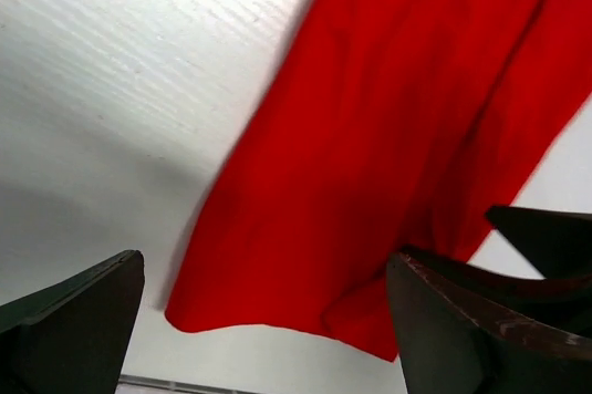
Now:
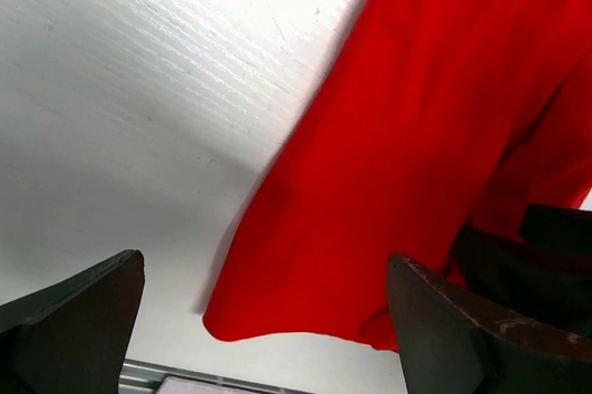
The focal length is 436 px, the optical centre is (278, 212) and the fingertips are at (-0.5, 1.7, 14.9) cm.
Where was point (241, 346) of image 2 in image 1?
[194, 347]
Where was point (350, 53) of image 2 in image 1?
[295, 57]
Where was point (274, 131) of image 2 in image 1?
[219, 130]
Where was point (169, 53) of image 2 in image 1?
[120, 54]
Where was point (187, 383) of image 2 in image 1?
[139, 390]
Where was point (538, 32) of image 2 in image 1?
[450, 43]
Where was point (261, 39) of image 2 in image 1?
[207, 42]
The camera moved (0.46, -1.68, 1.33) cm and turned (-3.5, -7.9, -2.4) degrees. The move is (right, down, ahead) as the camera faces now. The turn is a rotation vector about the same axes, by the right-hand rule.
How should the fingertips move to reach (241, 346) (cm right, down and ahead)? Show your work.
Match in image 1: (194, 347)
Lens distortion: small
Without the rotation = (194, 347) rotated by (3.5, 7.9, 2.4) degrees = (251, 314)
Disparity in y = 314 − 346 = -32 px
Pixels from centre = 314 − 212 = 102 px
Depth = (focal length × move down − pixels from centre × move ahead) / disparity = (436 × (-1.68) − 102 × 1.33) / (-32) = (-732.48 − 135.66) / (-32) = -868.14 / (-32) = 27.1 cm
Right of the camera = (x − centre x) × depth / focal length = (241 − 278) × 27.1 / 436 = -2.3 cm
Down from the camera = (y − centre y) × depth / focal length = (346 − 212) × 27.1 / 436 = 8.3 cm
Offset = (right, down, depth) − fingertips = (-2.3, 8.3, 27.1) − (-0.5, 1.7, 14.9) = (-1.8, 6.6, 12.2) cm
Between the fingers? no
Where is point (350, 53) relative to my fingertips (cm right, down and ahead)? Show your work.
Match in image 1: (295, 57)
Lens distortion: small
Without the rotation = (295, 57) rotated by (3.5, 7.9, 2.4) degrees = (364, 26)
Disparity in y = 26 − 53 = -27 px
Pixels from centre = 26 − 212 = -186 px
Depth = (focal length × move down − pixels from centre × move ahead) / disparity = (436 × (-1.68) − (-186) × 1.33) / (-27) = (-732.48 − (-247.38)) / (-27) = -485.1 / (-27) = 18.0 cm
Right of the camera = (x − centre x) × depth / focal length = (350 − 278) × 18.0 / 436 = 3.0 cm
Down from the camera = (y − centre y) × depth / focal length = (53 − 212) × 18.0 / 436 = -6.6 cm
Offset = (right, down, depth) − fingertips = (3.0, -6.6, 18.0) − (-0.5, 1.7, 14.9) = (3.5, -8.3, 3.1) cm
Between the fingers? no
